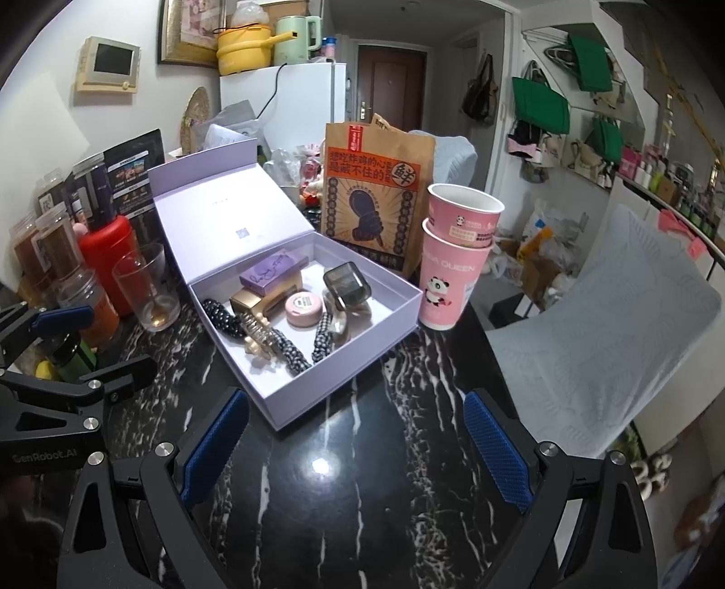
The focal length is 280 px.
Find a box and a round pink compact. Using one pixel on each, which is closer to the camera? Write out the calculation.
Box: pixel (225, 215), depth ≈ 39.8 cm
Round pink compact: pixel (303, 307), depth ≈ 34.9 cm
Compare the depths: 34.9 < 39.8
Closer: round pink compact
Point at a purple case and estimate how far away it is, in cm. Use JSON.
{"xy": [268, 272], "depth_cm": 34.8}
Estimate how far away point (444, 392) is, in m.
0.290
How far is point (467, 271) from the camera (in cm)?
28.8
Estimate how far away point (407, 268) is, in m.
0.412
